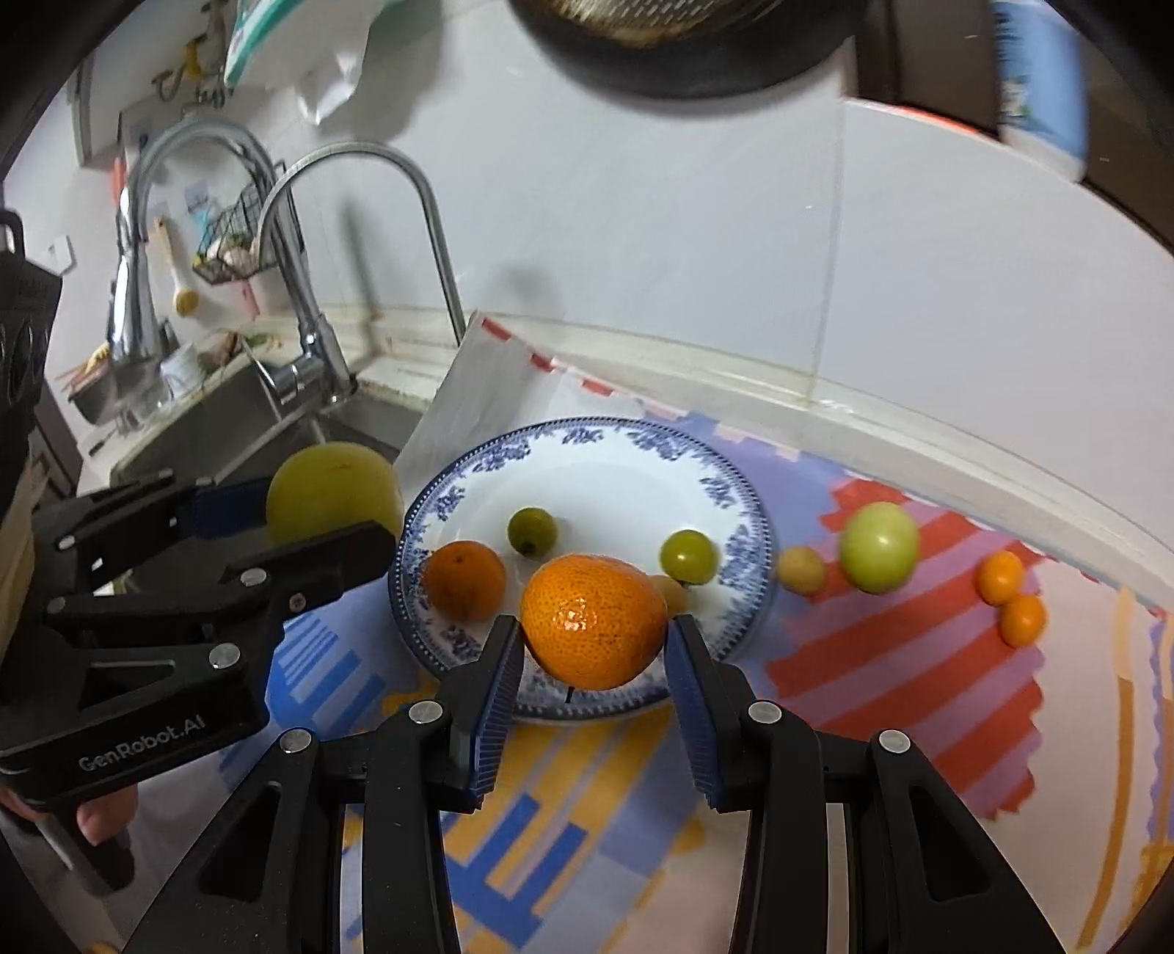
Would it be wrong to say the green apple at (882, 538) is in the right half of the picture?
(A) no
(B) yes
(A)
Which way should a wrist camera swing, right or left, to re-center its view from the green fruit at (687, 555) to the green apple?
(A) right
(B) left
(A)
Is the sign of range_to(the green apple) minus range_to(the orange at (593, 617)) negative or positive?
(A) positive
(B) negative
(A)
